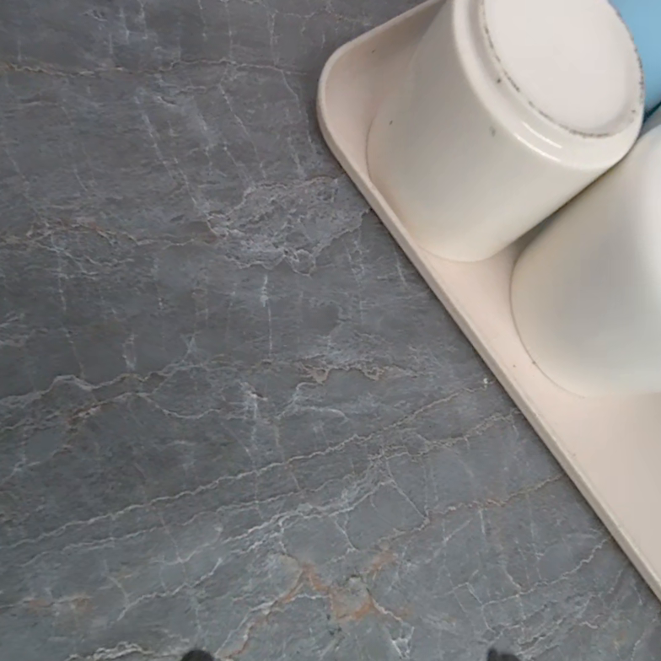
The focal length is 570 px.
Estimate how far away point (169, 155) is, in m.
0.220
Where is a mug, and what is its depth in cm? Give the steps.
Position in the image: (508, 116)
Edges: (432, 19), (571, 196)
Span in pixels = sqrt((571 - 432)**2 + (196 - 19)**2) = 225 px
Real span ~ 7.3 cm
Depth = focal length * real span / span in pixels = 570 * 7.3 / 225 = 18.5 cm
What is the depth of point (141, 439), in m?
0.193
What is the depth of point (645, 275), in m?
0.184
